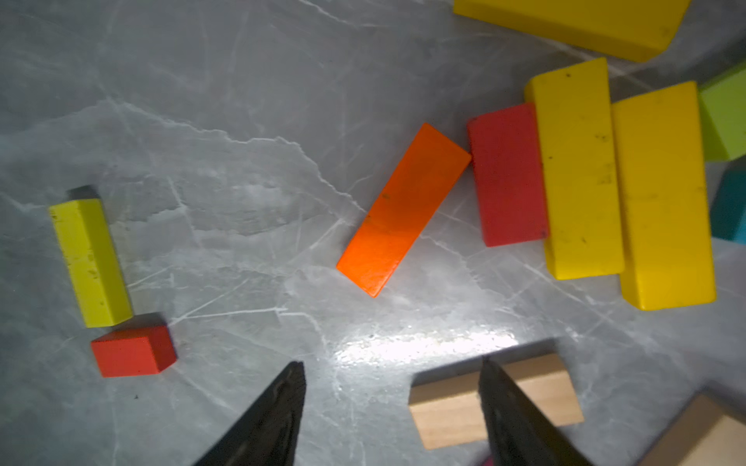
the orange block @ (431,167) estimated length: 9 cm
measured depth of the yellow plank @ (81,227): 19 cm
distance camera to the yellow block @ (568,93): 12 cm
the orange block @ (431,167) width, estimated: 3 cm
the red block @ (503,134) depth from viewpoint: 12 cm
